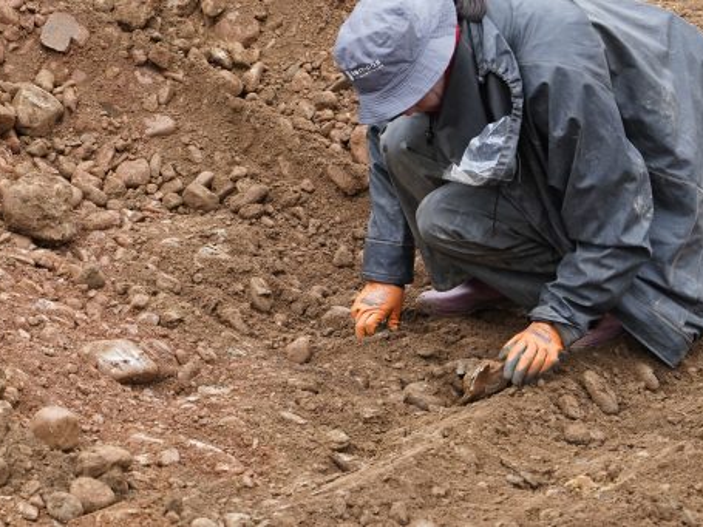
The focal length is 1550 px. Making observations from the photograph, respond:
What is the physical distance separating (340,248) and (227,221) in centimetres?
38

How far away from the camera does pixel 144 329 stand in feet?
14.2

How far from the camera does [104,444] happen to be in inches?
144

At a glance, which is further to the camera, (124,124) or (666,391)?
(124,124)

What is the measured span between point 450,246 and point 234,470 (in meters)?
1.00

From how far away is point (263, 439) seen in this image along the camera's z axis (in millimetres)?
3790

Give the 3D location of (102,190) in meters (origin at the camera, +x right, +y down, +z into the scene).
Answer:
(-0.82, -0.24, 5.08)

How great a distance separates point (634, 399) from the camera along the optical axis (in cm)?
417

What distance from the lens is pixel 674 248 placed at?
4.27 m

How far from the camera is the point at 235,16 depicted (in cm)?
574

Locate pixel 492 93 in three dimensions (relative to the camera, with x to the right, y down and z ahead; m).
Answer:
(0.35, -0.43, 3.90)

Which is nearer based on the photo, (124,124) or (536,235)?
(536,235)

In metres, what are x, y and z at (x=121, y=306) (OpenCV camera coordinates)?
(-0.66, 0.12, 4.43)

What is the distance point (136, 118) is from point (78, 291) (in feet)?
3.57

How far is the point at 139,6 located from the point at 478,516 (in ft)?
8.96

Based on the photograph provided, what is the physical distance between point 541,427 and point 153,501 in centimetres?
106

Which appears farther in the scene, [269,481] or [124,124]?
[124,124]

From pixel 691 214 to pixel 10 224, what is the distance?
6.54ft

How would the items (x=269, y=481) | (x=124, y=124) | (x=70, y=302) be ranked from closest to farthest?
(x=269, y=481), (x=70, y=302), (x=124, y=124)

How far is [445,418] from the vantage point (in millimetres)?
3966

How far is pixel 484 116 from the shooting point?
395 cm

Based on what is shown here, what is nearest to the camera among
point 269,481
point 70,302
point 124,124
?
point 269,481

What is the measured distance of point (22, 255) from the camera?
14.8 feet
